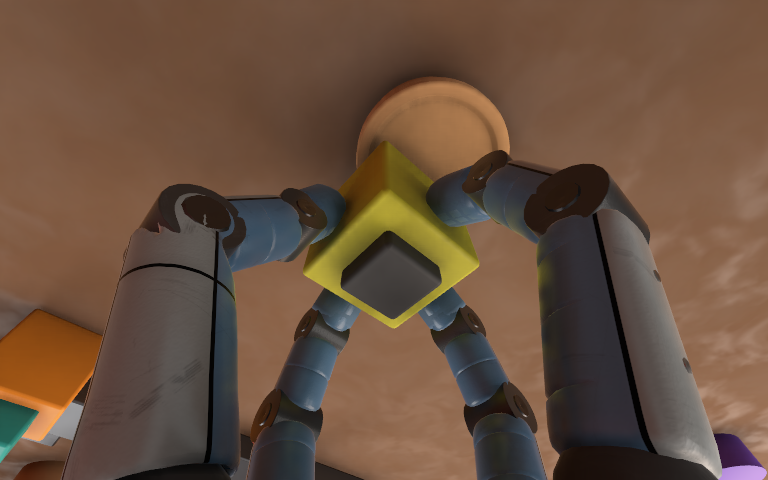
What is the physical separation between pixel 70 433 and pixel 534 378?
368 mm

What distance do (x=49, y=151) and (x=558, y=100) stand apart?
24.0 cm

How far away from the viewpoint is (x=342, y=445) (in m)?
0.329

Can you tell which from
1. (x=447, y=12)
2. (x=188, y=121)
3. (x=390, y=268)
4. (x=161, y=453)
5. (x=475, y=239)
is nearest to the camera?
(x=161, y=453)

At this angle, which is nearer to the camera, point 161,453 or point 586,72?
point 161,453

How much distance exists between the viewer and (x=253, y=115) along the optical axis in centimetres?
15.7

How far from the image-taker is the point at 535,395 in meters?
0.288

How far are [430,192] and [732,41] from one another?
0.148 metres

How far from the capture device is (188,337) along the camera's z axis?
5.0cm

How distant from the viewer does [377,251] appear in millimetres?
106

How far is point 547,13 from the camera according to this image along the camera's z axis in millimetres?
137

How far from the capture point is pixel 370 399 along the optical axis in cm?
28.7

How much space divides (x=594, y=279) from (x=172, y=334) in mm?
64

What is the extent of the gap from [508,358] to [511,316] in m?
0.046

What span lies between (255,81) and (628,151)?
17.9 centimetres

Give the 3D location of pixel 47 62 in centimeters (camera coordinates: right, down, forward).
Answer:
(-14.0, -7.4, 14.3)

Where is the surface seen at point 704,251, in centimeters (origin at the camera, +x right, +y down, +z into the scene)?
(19.2, 0.7, 20.6)

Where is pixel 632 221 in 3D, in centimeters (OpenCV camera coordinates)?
(4.8, -0.4, 6.6)

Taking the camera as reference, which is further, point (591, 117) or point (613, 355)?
point (591, 117)

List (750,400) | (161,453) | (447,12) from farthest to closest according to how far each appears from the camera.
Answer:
(750,400)
(447,12)
(161,453)

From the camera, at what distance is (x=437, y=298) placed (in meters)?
0.137

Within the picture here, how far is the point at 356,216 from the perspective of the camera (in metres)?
0.108

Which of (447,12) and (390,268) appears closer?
(390,268)
